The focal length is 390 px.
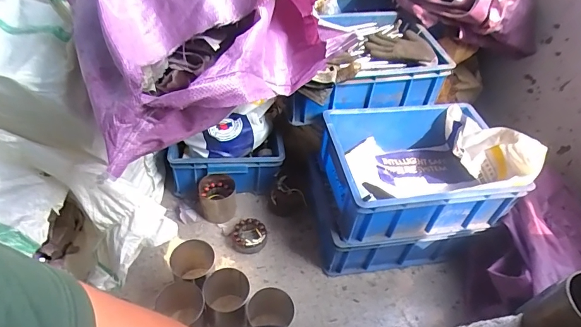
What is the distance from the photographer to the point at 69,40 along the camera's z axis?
0.68m

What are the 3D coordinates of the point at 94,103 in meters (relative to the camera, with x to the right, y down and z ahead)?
(-0.257, -0.078, 0.505)

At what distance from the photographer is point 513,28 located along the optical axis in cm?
100.0

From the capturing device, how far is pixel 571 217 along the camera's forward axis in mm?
936

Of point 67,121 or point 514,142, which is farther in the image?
point 514,142

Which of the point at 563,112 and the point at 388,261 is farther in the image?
the point at 563,112

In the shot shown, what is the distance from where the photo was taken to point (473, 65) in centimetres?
119.9

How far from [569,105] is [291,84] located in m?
0.82

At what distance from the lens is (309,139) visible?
102.0 centimetres

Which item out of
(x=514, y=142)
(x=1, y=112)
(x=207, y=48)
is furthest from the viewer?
(x=514, y=142)

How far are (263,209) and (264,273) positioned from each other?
19.0 centimetres

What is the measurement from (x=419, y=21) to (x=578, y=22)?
40.6 cm

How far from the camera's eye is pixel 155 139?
479 mm

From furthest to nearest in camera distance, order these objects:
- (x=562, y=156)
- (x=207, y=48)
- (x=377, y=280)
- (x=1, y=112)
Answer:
(x=562, y=156) → (x=377, y=280) → (x=1, y=112) → (x=207, y=48)

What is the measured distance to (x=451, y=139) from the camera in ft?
3.34

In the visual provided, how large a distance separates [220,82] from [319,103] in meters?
0.43

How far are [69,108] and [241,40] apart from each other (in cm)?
35.2

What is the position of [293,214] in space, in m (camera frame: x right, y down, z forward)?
(0.009, 0.136, 1.032)

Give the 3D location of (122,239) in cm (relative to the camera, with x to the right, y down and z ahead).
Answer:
(-30.0, 13.6, 69.1)

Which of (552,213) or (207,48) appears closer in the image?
(207,48)

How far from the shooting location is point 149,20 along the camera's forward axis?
58.6 centimetres

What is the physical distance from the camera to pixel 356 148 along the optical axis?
1.00 m

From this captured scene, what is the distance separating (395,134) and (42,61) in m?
0.79
